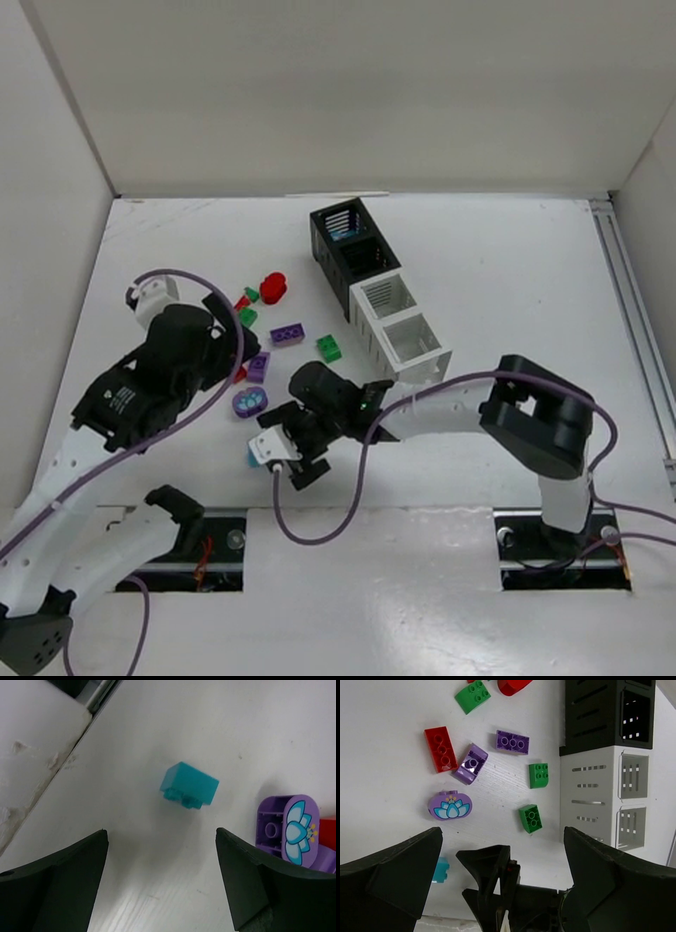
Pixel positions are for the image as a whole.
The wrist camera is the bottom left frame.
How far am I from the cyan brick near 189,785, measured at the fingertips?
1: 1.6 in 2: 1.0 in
1: 1.6 in
